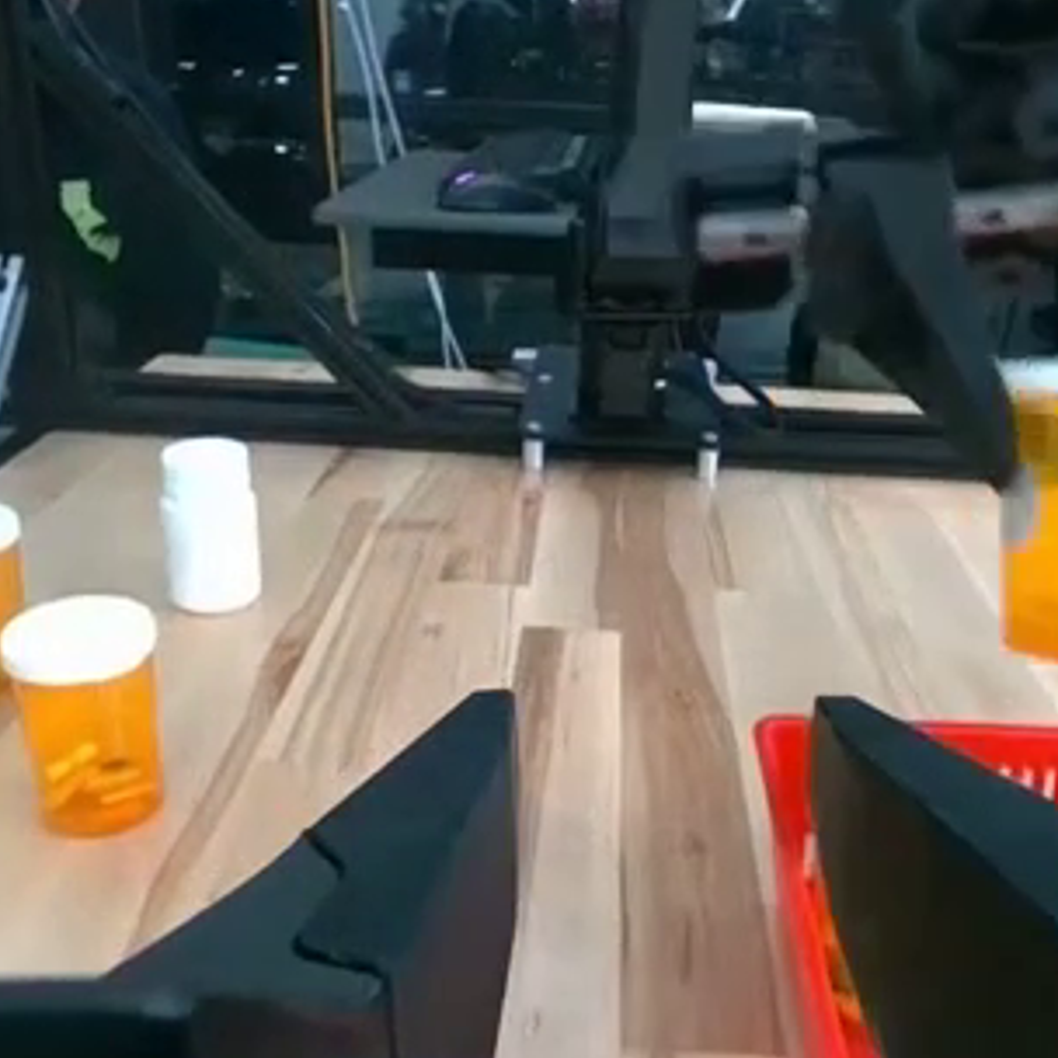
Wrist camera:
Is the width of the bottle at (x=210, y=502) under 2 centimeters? no
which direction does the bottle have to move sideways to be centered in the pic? right
